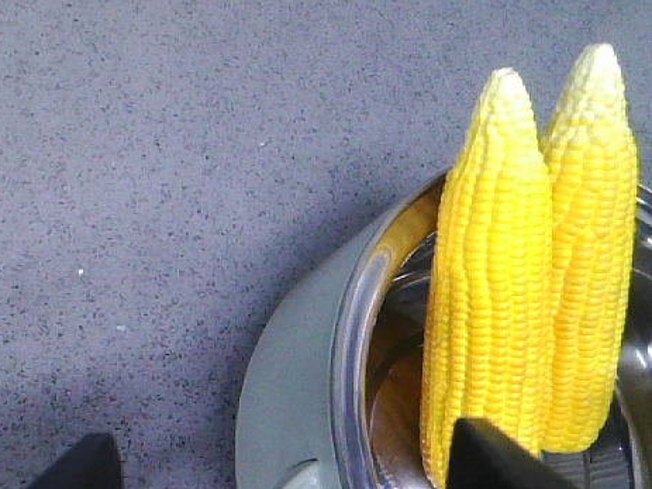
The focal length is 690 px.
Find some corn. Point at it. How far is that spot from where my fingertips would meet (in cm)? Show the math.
Where the fingertips would meet: pixel (281, 469), depth ≈ 12.0 cm
Corn: pixel (486, 317), depth ≈ 27.0 cm
Ahead = object depth - fingertip depth = 27.0 - 12.0 = 15.0 cm
Right of the fingertips ≈ 8.0 cm
Down from the fingertips ≈ -2.2 cm
Total distance = √(ahead² + right² + down²) = √(15.0² + 8.0² + (-2.2)²) = 17.1 cm
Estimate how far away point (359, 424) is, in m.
0.237
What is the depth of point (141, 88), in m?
0.417
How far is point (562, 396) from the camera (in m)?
0.306
